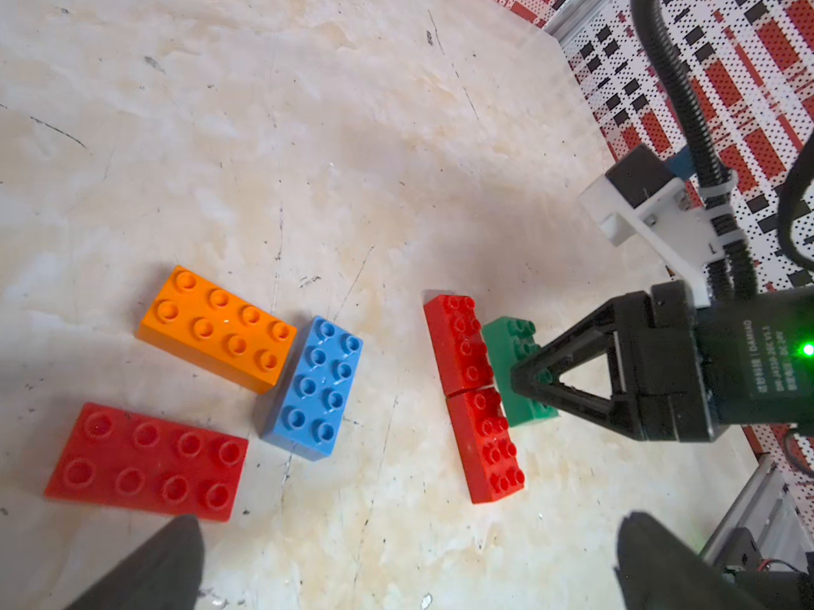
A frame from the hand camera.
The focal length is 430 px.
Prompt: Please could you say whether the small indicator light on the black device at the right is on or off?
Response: The indicator light is on.

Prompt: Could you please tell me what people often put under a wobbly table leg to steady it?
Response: A folded piece of paper or card

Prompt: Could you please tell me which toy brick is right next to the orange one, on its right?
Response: The blue brick is right next to the orange one.

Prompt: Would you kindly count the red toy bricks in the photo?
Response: There are three red bricks.

Prompt: What's the distance from my viewpoint to the orange brick at (x=216, y=328)? Reply in plain English.
Response: I'd say 20 cm.

Prompt: Looking at the picture, what's the actual width of the blue brick at (x=314, y=386)? Reply in plain English.
Response: I'd estimate 3 cm.

